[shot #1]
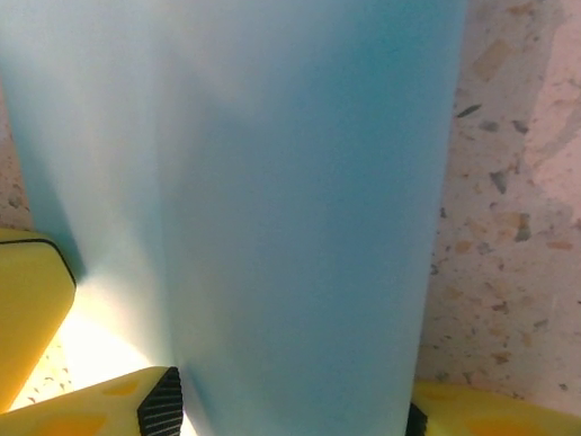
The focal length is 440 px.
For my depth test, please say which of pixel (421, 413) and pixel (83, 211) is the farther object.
That's pixel (83, 211).
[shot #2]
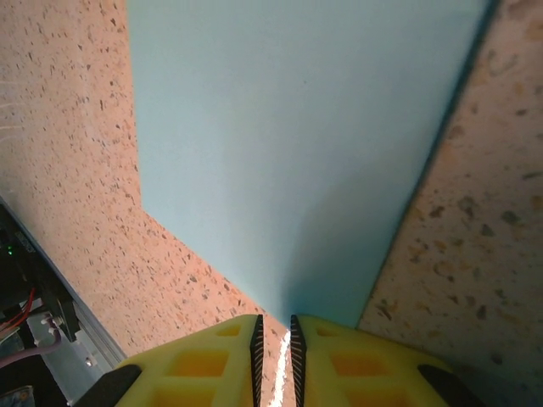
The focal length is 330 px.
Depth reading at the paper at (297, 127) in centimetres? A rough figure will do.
Maybe 7 cm.
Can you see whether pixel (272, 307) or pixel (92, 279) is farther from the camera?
Pixel (92, 279) is deeper.
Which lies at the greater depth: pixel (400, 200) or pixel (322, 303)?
That's pixel (322, 303).
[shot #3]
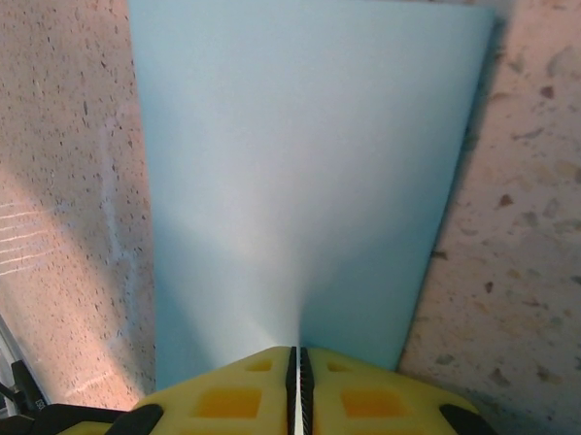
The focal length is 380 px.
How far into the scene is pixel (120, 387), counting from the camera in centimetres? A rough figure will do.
About 20 cm from the camera.
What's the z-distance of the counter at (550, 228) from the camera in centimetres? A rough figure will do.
That's 5 cm.
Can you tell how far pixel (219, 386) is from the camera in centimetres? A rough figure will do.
Roughly 7 cm from the viewpoint.
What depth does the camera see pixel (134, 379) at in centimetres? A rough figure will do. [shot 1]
8 cm.
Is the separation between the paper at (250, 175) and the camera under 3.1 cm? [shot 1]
No
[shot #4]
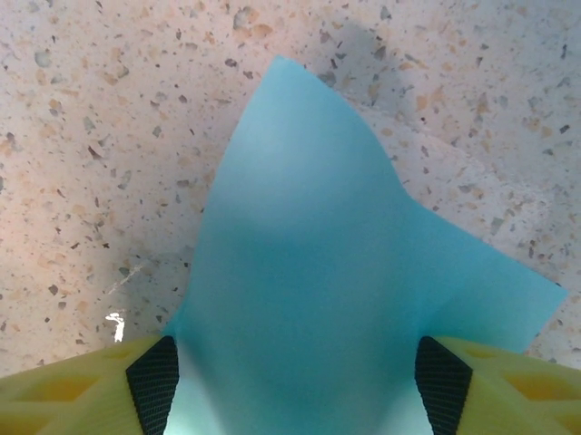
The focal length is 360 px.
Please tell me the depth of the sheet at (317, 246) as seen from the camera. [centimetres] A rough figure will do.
Estimated at 9 cm.
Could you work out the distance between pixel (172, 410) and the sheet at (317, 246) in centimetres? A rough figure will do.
About 6 cm, straight-line.
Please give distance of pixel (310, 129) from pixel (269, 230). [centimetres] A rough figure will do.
I'd say 3 cm.
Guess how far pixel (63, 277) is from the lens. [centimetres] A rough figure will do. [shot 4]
9 cm.
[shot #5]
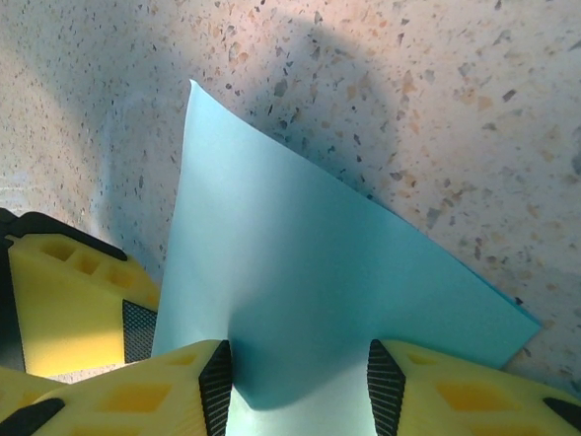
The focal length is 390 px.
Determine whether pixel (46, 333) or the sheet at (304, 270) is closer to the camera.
Going with the sheet at (304, 270).
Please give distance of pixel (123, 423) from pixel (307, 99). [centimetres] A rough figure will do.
About 8 cm apart.
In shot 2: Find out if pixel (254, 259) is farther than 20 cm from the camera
No
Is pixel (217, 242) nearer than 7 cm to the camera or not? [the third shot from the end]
No
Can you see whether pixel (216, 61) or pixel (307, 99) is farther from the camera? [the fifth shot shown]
That would be pixel (216, 61).
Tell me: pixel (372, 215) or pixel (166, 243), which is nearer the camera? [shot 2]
Closer: pixel (372, 215)
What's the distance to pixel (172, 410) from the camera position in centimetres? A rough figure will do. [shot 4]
It's roughly 10 cm from the lens.
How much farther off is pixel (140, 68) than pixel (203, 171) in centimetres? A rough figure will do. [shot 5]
About 4 cm further away.
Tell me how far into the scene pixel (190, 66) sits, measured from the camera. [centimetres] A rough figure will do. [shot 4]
Its depth is about 8 cm.
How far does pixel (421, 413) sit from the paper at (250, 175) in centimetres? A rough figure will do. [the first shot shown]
The distance is about 5 cm.
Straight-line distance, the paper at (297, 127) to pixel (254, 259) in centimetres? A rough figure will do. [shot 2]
It comes to 4 cm.
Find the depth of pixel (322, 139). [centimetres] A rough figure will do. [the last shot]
Its depth is about 10 cm.
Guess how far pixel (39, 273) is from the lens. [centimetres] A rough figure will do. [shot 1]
It's about 9 cm away.
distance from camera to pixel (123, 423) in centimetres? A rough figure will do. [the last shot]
Approximately 6 cm.
